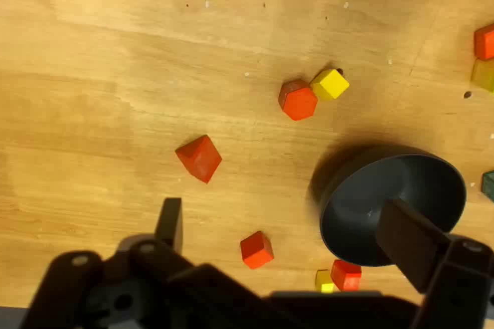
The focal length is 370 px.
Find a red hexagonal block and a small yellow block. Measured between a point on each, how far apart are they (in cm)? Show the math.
Red hexagonal block: pixel (298, 98), depth ≈ 39.2 cm
Small yellow block: pixel (329, 85), depth ≈ 39.6 cm
Difference in the image plane ≈ 3.7 cm
Depth difference = 39.6 − 39.2 = 0.4 cm
Straight-line distance = √(difference in the image plane² + depth difference²) = √(3.7² + 0.4²) = 3.7 cm
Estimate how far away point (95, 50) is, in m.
0.388
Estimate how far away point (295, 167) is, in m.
0.474
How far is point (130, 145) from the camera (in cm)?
44.9
